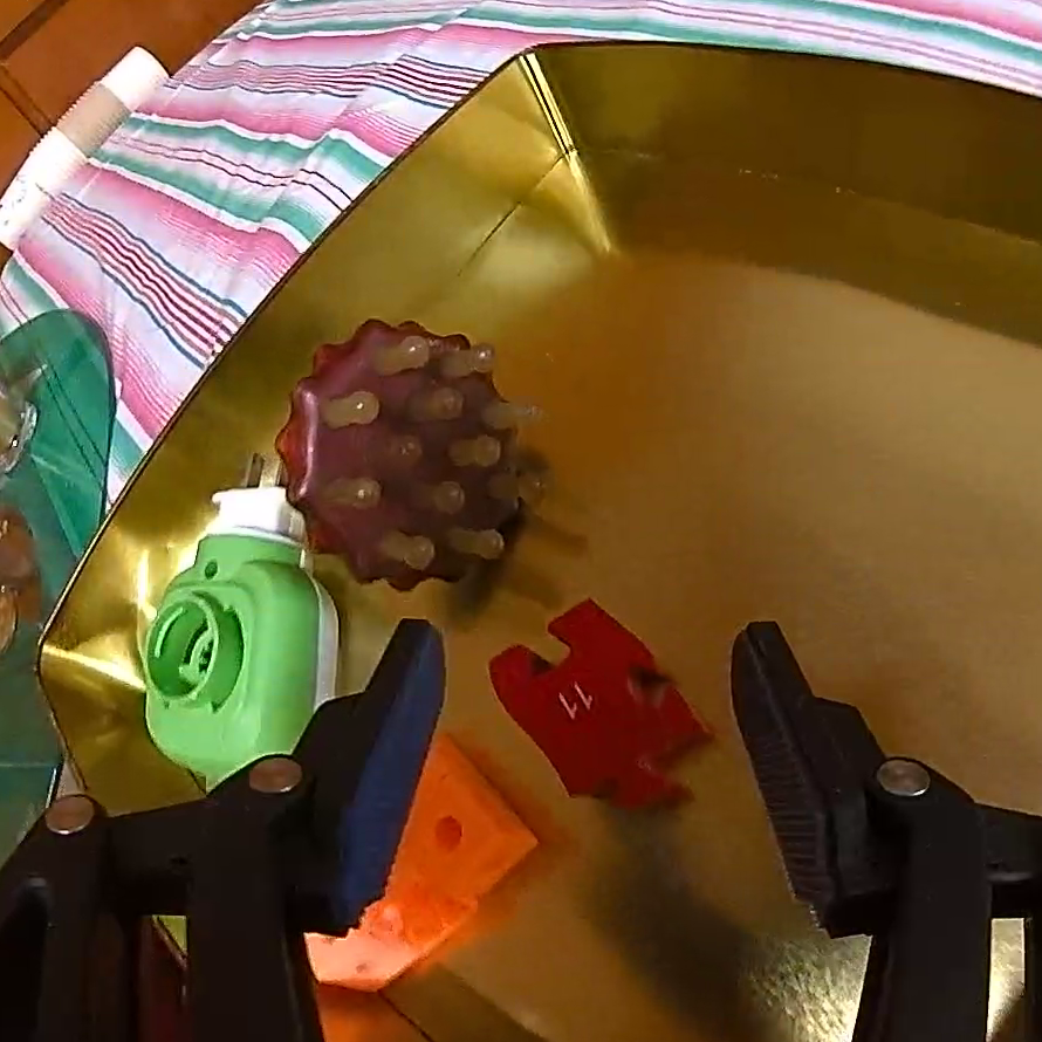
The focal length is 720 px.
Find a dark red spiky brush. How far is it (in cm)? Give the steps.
Pixel: (404, 468)
Opposite edges: (378, 581), (437, 334)
Apparent size = sqrt((437 - 378)^2 + (581 - 334)^2) = 254 px
Real size ≈ 5.6 cm
Distance = focal length * real size / apparent size = 720 * 5.6 / 254 = 15.9 cm
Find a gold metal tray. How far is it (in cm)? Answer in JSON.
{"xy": [941, 145], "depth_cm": 17.6}
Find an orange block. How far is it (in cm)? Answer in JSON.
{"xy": [452, 845], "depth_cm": 13.0}
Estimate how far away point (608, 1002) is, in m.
0.124
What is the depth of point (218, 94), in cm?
47.6
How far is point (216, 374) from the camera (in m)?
0.193
